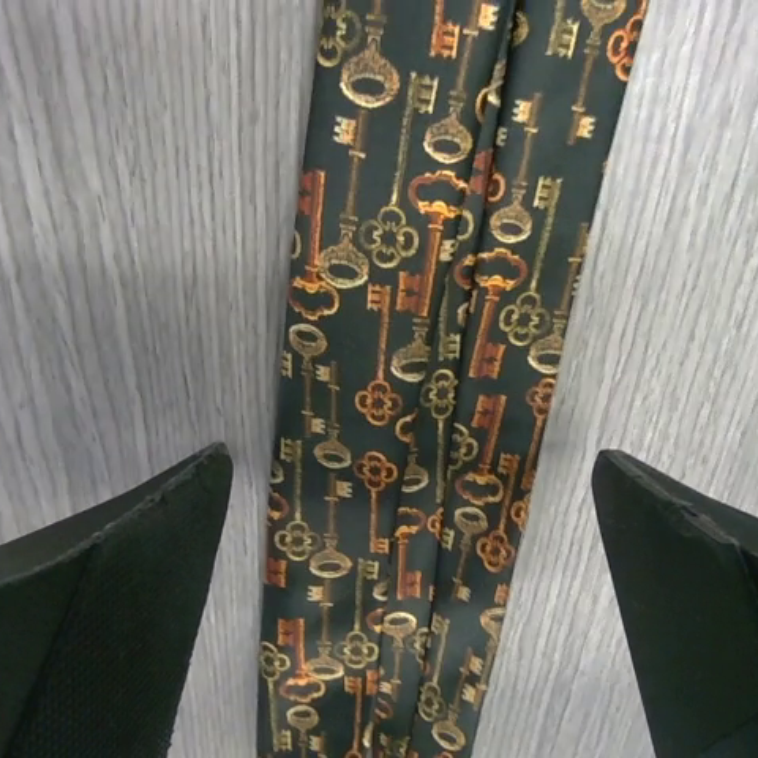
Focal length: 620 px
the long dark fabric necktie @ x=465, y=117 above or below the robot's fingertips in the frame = Above.
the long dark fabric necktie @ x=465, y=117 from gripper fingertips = 7.6 centimeters.
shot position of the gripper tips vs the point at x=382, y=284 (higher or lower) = Lower.
